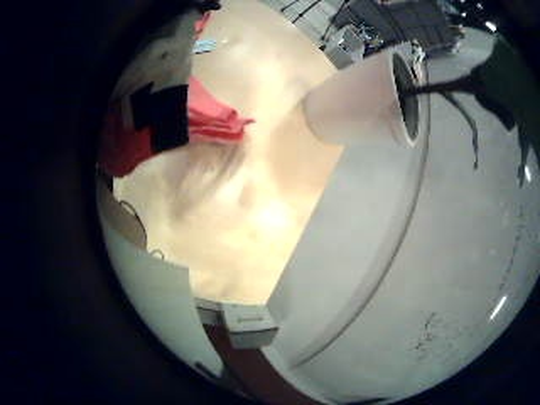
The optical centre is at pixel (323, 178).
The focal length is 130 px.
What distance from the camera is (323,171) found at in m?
0.350

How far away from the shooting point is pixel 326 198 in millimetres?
925

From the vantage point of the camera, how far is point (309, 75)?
27.0 centimetres

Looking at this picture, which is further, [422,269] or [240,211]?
[422,269]

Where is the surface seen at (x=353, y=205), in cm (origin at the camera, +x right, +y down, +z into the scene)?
(18.5, 16.8, 77.2)

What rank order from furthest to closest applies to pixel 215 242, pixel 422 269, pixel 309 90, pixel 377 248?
pixel 377 248 → pixel 422 269 → pixel 309 90 → pixel 215 242

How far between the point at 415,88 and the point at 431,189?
57.3cm

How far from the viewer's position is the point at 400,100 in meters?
0.228

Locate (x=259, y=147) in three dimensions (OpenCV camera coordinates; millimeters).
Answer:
(-131, -62, 234)

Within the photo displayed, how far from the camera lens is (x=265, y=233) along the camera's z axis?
267 millimetres

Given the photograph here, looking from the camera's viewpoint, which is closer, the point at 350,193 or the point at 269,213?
the point at 269,213

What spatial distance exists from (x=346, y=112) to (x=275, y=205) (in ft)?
0.791

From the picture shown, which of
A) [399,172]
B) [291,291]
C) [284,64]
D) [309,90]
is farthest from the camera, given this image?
[291,291]

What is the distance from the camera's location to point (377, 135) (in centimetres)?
20.1

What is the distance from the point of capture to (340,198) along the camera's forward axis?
0.854 metres

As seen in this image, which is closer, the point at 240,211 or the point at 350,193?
the point at 240,211

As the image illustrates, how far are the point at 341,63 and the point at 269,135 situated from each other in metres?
1.087

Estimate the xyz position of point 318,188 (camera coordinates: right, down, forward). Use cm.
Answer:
(-1.6, 2.7, 34.8)

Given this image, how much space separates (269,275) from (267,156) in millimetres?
324

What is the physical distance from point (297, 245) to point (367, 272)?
548 millimetres

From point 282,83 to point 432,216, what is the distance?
2.500 ft

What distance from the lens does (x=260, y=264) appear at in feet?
0.865

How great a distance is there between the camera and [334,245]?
0.726m
